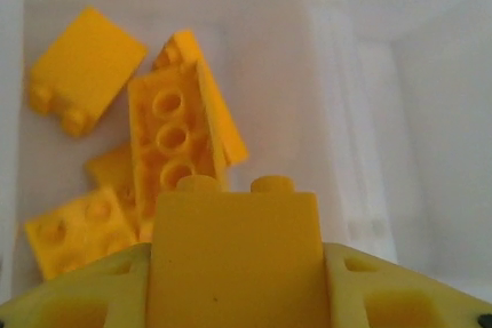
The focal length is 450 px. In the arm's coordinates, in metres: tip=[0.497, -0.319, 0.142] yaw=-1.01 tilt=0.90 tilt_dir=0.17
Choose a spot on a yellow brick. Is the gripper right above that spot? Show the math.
Yellow brick: pixel (237, 293)
Spot straight below the gripper: (239, 271)
Error right in the image ≈ -0.006 m
Error up in the image ≈ -0.003 m
Image right, in the arm's axes = (cos(yaw), sin(yaw)) = (cos(-1.01), sin(-1.01)) = (0.532, -0.847)
Image up, in the arm's axes = (-sin(yaw), cos(yaw)) = (0.847, 0.532)
Move = error right * image right + error up * image up = -0.006 * (0.532, -0.847) + (-0.003) * (0.847, 0.532) = (-0.006, 0.003) m
Goal = tip + move = (0.497, -0.319) + (-0.006, 0.003) = (0.491, -0.316) m
Length of the move = sqrt((-0.006)^2 + 0.003^2) = 0.007 m
Lined up (within 0.02 m)? 0.007 < 0.02, so yes
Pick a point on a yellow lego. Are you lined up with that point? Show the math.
Yellow lego: pixel (79, 76)
Spot straight below the gripper: (239, 271)
Error right in the image ≈ -0.030 m
Error up in the image ≈ 0.072 m
Image right, in the arm's axes = (cos(yaw), sin(yaw)) = (cos(-1.01), sin(-1.01)) = (0.532, -0.847)
Image up, in the arm's axes = (-sin(yaw), cos(yaw)) = (0.847, 0.532)
Move = error right * image right + error up * image up = -0.030 * (0.532, -0.847) + 0.072 * (0.847, 0.532) = (0.045, 0.064) m
Goal = tip + move = (0.497, -0.319) + (0.045, 0.064) = (0.542, -0.255) m
Length of the move = sqrt(0.045^2 + 0.064^2) = 0.078 m
Lined up (within 0.02 m)? 0.078 >= 0.02, so no
